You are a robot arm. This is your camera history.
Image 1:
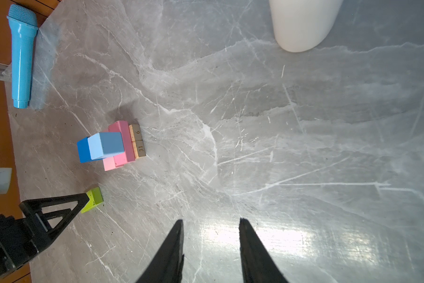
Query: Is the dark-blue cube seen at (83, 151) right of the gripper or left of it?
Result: Left.
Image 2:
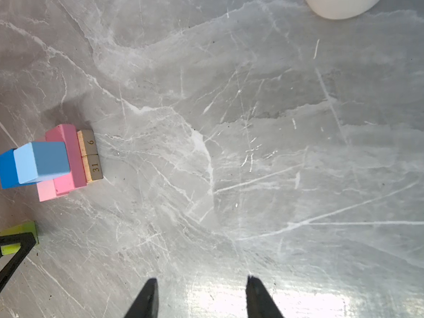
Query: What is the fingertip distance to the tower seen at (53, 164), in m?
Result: 0.187 meters.
